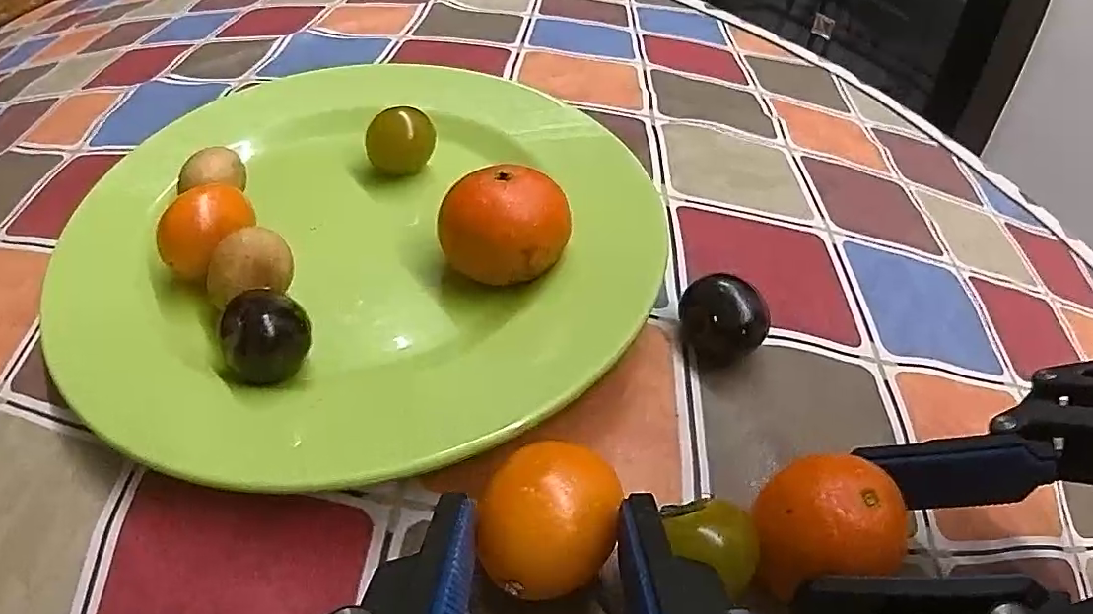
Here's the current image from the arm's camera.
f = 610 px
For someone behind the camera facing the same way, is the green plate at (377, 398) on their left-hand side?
Yes.
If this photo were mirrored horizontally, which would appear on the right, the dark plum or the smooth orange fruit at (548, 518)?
The smooth orange fruit.
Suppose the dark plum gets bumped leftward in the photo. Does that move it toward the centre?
Yes.
